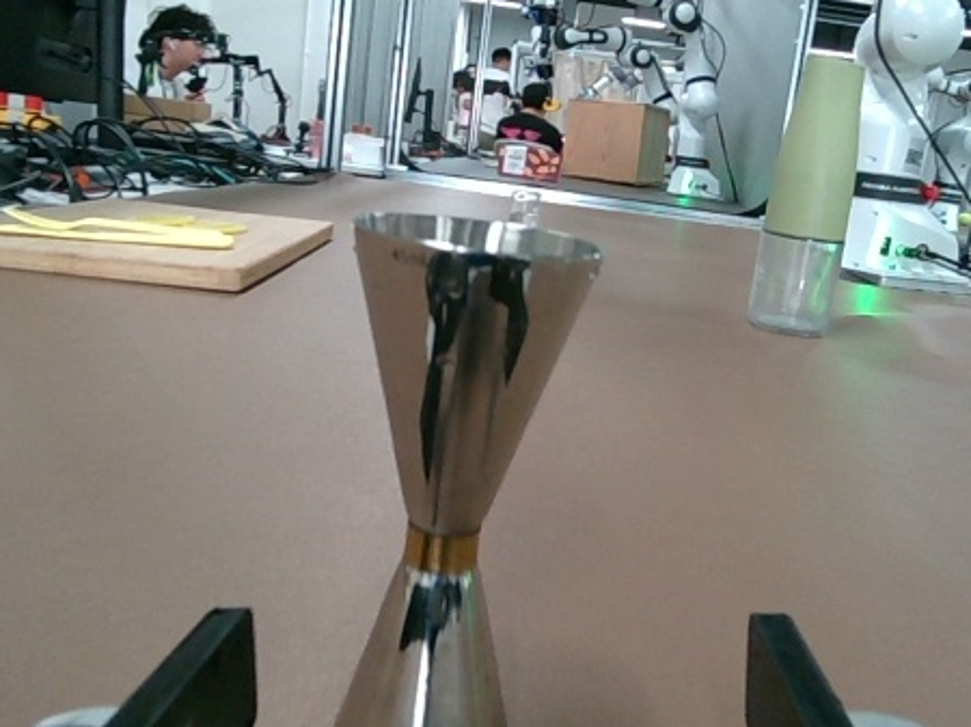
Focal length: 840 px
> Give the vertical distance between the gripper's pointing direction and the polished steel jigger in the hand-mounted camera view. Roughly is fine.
7 centimetres up
